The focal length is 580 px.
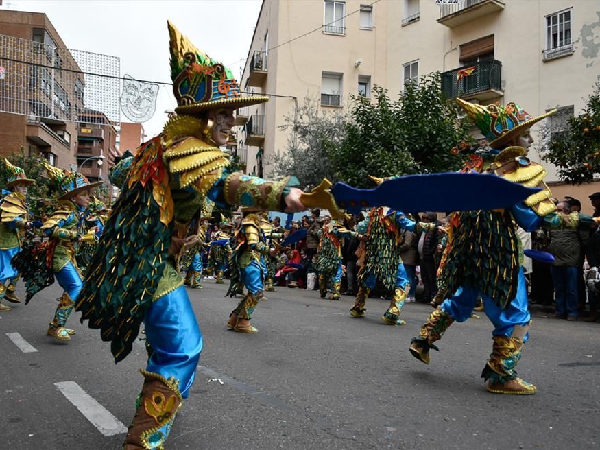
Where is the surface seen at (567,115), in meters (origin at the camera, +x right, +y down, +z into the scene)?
(8.55, -3.50, 18.55)

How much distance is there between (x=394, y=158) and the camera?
1531 centimetres

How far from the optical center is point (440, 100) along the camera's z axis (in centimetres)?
1671

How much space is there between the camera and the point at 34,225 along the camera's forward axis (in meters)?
9.05

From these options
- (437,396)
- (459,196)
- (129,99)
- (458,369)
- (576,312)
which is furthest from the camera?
(129,99)

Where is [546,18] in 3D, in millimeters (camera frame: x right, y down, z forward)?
(8644, -7239, 20312)

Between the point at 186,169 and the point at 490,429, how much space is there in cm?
261

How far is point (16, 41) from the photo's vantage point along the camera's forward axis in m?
13.5

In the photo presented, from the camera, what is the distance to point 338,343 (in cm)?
694

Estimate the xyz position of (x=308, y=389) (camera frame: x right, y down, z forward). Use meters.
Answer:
(0.07, 1.34, 4.72)

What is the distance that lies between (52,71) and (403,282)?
10598 mm

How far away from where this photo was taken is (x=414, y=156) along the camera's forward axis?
16.7 m

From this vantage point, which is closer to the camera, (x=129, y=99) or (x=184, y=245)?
(x=184, y=245)

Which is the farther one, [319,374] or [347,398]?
[319,374]

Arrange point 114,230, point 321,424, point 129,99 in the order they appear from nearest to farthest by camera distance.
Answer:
point 114,230, point 321,424, point 129,99

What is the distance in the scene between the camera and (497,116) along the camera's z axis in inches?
192

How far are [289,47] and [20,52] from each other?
52.9ft

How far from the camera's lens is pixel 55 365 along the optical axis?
555 cm

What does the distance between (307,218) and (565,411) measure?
1133 cm

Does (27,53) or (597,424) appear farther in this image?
(27,53)

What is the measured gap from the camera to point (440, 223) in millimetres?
10850

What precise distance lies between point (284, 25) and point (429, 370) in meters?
24.9

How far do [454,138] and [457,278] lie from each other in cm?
1216
